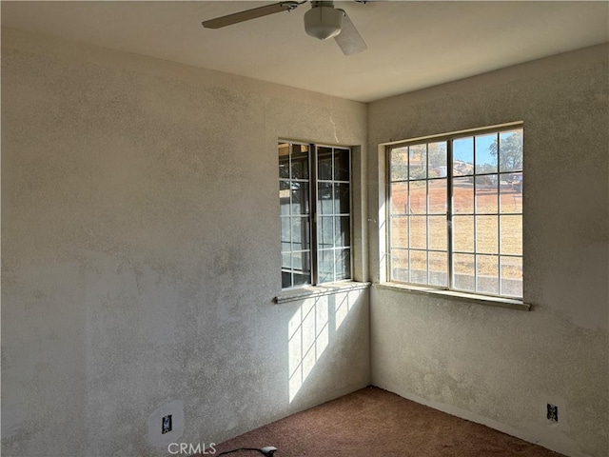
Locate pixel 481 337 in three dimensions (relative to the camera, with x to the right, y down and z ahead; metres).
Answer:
(1.31, 0.80, 3.41)

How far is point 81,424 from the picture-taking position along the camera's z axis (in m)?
2.62

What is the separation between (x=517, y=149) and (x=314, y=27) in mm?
2036

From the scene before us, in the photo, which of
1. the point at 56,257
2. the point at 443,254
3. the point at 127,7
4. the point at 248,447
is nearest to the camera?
the point at 127,7

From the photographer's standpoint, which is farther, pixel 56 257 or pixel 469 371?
pixel 469 371

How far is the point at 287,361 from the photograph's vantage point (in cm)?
358

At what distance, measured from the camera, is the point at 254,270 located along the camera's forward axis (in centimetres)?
336

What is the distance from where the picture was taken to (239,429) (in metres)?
3.30

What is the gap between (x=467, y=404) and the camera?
3514mm

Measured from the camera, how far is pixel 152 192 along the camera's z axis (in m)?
2.87

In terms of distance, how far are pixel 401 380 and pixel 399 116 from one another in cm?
226

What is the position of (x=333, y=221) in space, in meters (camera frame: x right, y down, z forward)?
(0.26, -0.06, 4.06)

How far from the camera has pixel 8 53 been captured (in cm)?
237

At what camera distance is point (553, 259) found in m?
3.01

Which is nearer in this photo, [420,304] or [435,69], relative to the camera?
[435,69]

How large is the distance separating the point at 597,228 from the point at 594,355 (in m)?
0.79

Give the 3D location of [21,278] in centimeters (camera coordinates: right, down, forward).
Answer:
(-148, 26, 242)

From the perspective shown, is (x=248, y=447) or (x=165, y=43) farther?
(x=248, y=447)

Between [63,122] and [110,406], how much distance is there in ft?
5.43

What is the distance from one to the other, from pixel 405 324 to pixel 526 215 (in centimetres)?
135

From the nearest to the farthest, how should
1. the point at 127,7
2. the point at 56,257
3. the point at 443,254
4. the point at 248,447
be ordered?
the point at 127,7, the point at 56,257, the point at 248,447, the point at 443,254

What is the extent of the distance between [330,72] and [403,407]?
267 cm

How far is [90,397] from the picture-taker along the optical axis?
8.71 feet
